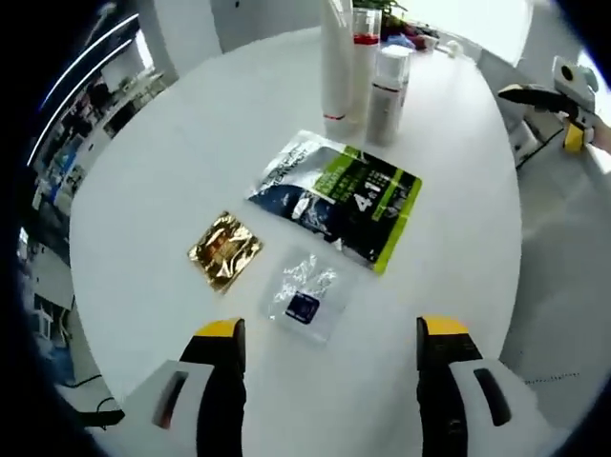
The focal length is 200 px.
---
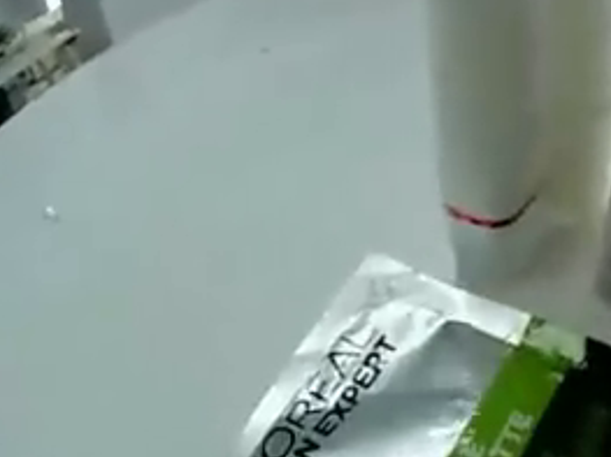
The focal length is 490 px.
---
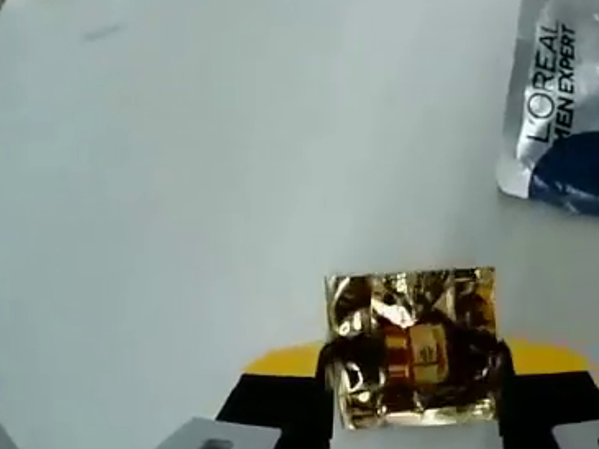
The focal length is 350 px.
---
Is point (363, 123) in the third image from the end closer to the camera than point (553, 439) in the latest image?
No.
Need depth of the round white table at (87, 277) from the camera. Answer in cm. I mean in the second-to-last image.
25.1
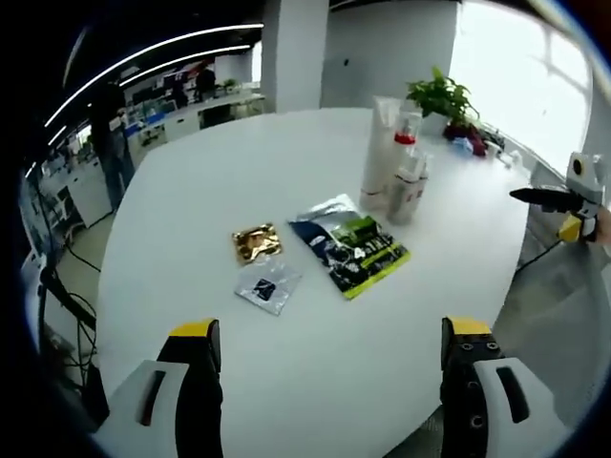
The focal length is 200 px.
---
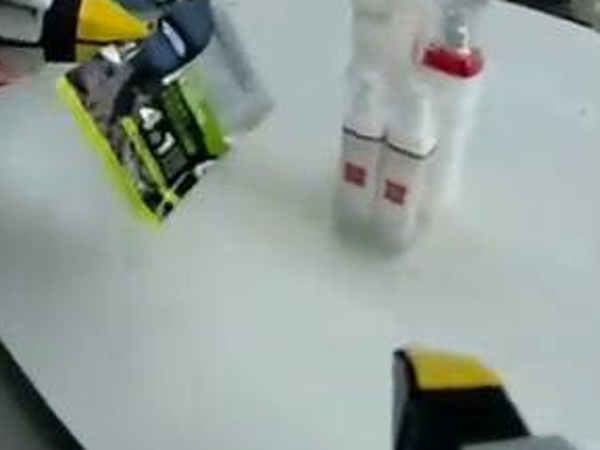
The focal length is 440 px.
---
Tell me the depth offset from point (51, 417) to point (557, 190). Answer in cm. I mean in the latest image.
16.1
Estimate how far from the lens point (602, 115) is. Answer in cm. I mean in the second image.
14.0
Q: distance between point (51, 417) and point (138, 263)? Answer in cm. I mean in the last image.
12.2
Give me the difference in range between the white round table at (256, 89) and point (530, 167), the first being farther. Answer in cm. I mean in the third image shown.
4.0
